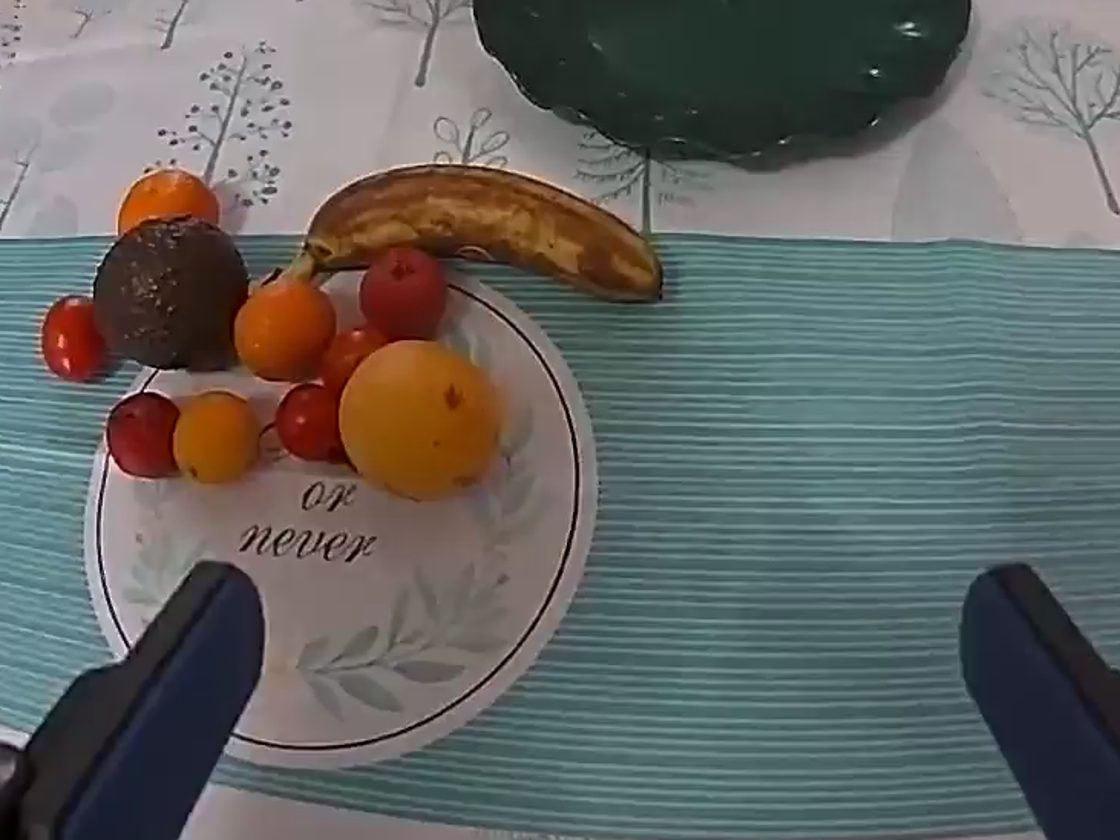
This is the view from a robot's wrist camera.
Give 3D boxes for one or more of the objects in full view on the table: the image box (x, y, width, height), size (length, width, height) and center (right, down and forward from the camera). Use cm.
dark avocado: [92, 218, 156, 153], [6.4, 4.3, 5.7], [-15.1, -3.8, 34.8] cm
brown spotted banana: [288, 164, 374, 136], [14.4, 4.1, 3.3], [-3.1, -6.9, 36.1] cm

